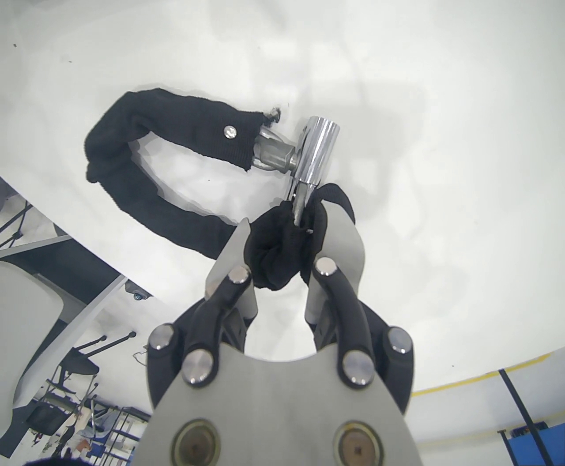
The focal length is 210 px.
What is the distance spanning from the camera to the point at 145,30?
10.5 cm

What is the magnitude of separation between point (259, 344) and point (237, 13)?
315 millimetres

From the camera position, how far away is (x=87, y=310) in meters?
0.42

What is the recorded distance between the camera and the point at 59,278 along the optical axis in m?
0.51

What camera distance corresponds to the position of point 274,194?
154mm

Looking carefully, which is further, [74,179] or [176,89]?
[74,179]

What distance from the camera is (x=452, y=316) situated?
21.0 cm

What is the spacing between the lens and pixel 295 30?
102 millimetres

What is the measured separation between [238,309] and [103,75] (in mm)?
159

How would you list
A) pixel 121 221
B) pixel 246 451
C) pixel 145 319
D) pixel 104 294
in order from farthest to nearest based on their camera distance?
pixel 145 319
pixel 104 294
pixel 121 221
pixel 246 451

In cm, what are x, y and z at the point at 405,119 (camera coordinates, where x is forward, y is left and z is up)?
(11.9, -7.1, 6.1)

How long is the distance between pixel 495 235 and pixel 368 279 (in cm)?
10.2

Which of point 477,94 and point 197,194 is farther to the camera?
point 197,194

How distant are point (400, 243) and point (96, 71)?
0.786 feet

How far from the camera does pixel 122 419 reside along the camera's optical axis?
286.6 centimetres

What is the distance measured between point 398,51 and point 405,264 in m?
0.15

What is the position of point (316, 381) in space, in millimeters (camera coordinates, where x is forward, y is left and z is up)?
(56, -9, -42)

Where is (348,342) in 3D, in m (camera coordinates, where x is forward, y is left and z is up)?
(0.061, -0.020, -0.034)

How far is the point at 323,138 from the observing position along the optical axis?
0.371 feet

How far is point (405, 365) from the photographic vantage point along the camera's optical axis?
62mm

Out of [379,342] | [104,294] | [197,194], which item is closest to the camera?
[379,342]

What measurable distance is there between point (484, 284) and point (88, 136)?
1.072 feet

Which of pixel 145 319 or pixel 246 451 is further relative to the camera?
pixel 145 319
